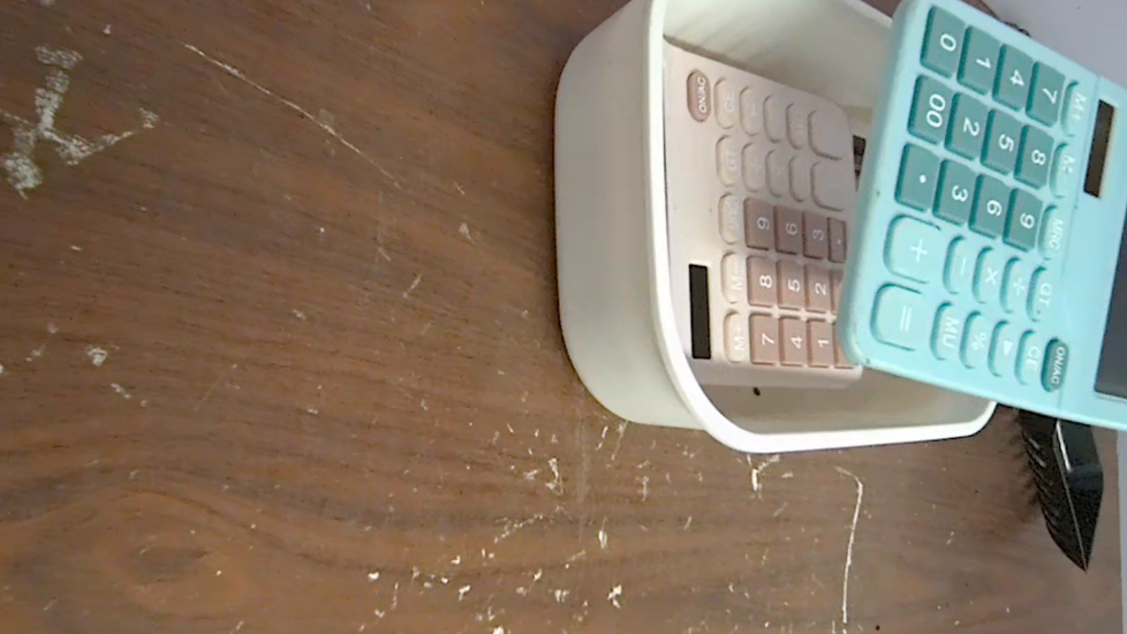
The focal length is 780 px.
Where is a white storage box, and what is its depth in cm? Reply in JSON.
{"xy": [735, 2], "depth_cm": 28.9}
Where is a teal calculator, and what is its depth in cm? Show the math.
Location: (1035, 171)
Edge pixels: (991, 398), (1067, 60)
Apparent size = sqrt((1067 - 991)^2 + (398 - 60)^2) = 346 px
True size ≈ 11.5 cm
Distance = focal length * true size / apparent size = 780 * 11.5 / 346 = 25.9 cm
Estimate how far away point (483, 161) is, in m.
0.270
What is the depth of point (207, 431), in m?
0.208
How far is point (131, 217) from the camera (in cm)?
20.0
